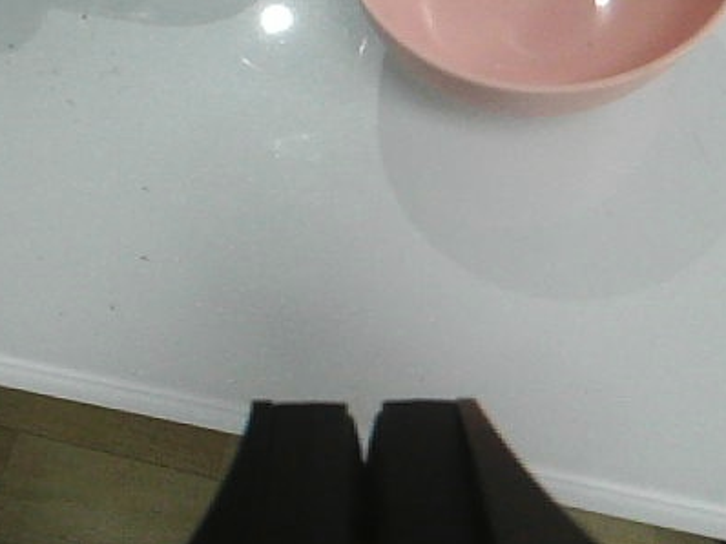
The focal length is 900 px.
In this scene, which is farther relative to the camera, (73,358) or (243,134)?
(243,134)

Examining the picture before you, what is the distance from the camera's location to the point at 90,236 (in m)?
0.33

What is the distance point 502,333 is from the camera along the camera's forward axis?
1.011 feet

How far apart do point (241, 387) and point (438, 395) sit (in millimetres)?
66

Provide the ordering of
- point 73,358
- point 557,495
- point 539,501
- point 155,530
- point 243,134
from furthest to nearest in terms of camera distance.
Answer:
point 155,530 > point 243,134 > point 73,358 > point 557,495 > point 539,501

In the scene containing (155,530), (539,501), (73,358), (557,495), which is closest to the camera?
(539,501)

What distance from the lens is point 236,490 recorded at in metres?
0.09

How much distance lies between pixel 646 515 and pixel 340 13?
0.21 meters

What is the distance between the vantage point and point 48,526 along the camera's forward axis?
1053 millimetres

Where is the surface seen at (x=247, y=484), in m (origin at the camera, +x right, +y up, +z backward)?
(-0.012, -0.022, -0.092)

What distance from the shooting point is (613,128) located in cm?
33.1

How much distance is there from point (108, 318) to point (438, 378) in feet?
0.38

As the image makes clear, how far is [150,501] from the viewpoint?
1.06 meters

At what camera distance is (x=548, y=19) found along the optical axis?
1.104 feet

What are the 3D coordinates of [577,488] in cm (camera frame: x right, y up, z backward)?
(6.8, -6.8, -29.0)

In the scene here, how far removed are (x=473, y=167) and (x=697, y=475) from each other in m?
0.13

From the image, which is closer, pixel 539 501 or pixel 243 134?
pixel 539 501

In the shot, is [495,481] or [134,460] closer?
[495,481]

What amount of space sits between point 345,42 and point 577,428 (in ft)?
0.55

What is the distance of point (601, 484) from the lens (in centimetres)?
29.0

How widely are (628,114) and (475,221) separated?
7.1 centimetres

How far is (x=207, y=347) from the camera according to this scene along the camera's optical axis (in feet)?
1.02

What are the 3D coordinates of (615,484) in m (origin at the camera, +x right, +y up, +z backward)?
(0.080, -0.067, -0.290)
